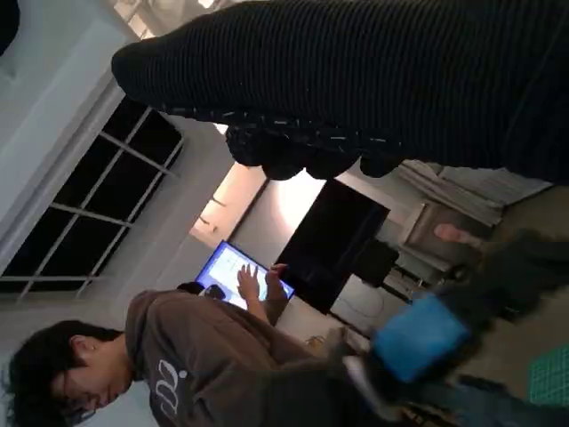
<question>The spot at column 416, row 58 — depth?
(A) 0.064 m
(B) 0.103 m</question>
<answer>A</answer>
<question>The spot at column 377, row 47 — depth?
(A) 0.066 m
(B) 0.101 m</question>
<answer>A</answer>
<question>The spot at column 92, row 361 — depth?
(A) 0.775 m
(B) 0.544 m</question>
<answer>A</answer>
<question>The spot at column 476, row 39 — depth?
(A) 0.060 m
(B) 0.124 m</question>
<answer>A</answer>
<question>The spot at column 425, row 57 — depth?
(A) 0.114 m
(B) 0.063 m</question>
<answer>B</answer>
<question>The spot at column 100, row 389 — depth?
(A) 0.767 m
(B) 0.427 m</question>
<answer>A</answer>
